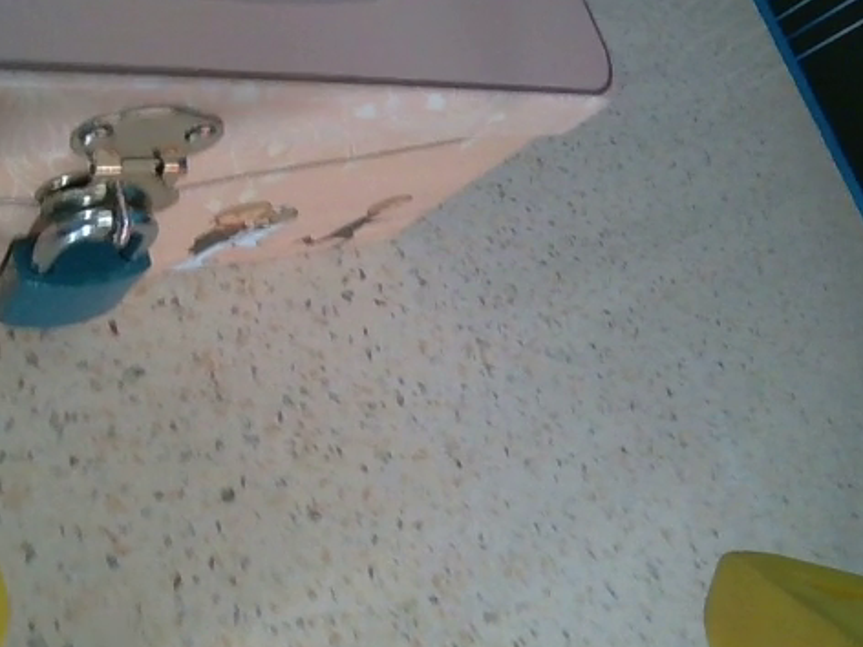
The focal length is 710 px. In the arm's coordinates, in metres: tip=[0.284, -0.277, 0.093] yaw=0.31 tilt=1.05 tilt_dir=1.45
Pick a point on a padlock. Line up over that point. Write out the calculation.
Padlock: at (72, 280)
Going straight down, the gripper lands at: (140, 609)
Gap right in the picture: about -0.032 m
Gap up in the picture: about 0.053 m
Picture right, in the arm's axes = (cos(yaw), sin(yaw)) = (cos(0.31), sin(0.31)) = (0.952, 0.305)
Picture up, in the arm's axes = (-sin(yaw), cos(yaw)) = (-0.305, 0.952)
Move = gap right * picture right + gap up * picture up = -0.032 * (0.952, 0.305) + 0.053 * (-0.305, 0.952) = (-0.047, 0.041) m
New position = tip + move = (0.284, -0.277) + (-0.047, 0.041) = (0.237, -0.236) m
Length of the move = sqrt((-0.047)^2 + 0.041^2) = 0.062 m
Already lined up (within 0.02 m)? 0.062 >= 0.02, so no
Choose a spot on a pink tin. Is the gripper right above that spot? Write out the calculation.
Pink tin: at (309, 53)
Going straight down, the gripper lands at: (140, 609)
Gap right in the picture: about -0.014 m (measured parallel to the ground, though from here the point appears right of the landing spot)
Gap up in the picture: about 0.077 m
Picture right, in the arm's axes = (cos(yaw), sin(yaw)) = (cos(0.31), sin(0.31)) = (0.952, 0.305)
Picture up, in the arm's axes = (-sin(yaw), cos(yaw)) = (-0.305, 0.952)
Move = gap right * picture right + gap up * picture up = -0.014 * (0.952, 0.305) + 0.077 * (-0.305, 0.952) = (-0.037, 0.069) m
New position = tip + move = (0.284, -0.277) + (-0.037, 0.069) = (0.247, -0.208) m
Length of the move = sqrt((-0.037)^2 + 0.069^2) = 0.078 m
Lined up (within 0.02 m)? 0.078 >= 0.02, so no
